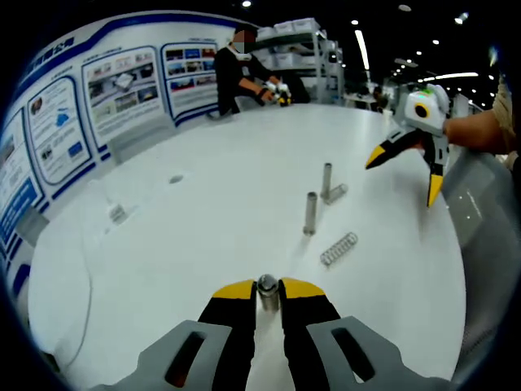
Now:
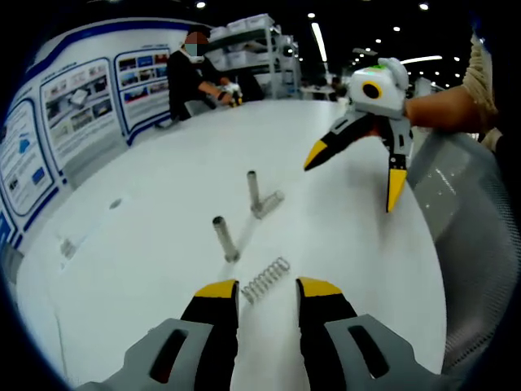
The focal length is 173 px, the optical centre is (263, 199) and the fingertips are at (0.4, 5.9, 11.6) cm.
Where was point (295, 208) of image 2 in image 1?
[355, 199]
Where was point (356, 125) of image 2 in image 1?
[406, 137]
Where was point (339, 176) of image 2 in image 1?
[387, 179]
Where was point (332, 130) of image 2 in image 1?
[389, 139]
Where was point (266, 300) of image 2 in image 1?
[337, 266]
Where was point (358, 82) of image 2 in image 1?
[411, 103]
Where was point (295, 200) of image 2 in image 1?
[356, 193]
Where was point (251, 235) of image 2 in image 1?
[322, 216]
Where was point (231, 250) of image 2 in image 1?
[311, 224]
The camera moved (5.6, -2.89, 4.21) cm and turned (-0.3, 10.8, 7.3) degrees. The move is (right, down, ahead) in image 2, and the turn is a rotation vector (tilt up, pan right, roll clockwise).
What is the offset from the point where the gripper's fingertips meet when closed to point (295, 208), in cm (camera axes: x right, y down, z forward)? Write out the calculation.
Same point in image 1: (355, 199)
Lens distortion: too large to triangulate
Depth by eye ≈ 23.7 cm
Right of the camera = (x - centre x) × depth / focal length = (295 - 263) × 23.7 / 173 = 4.4 cm
Down from the camera = (y - centre y) × depth / focal length = (208 - 199) × 23.7 / 173 = 1.2 cm
Offset = (right, down, depth) - fingertips = (4.4, 1.2, 23.7) - (0.4, 5.9, 11.6) = (4.0, -4.7, 12.1) cm
Is that point where the fingertips would close? no
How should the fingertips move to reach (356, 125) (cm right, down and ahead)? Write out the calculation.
Same point in image 1: (406, 137)
Lens distortion: too large to triangulate
Depth by eye ≈ 20.3 cm
Right of the camera ≈ 13.1 cm
Down from the camera ≈ -10.4 cm
Offset = (right, down, depth) - fingertips = (13.1, -10.4, 20.3) - (0.4, 5.9, 11.6) = (12.7, -16.3, 8.7) cm
Is that point where the fingertips would close? no
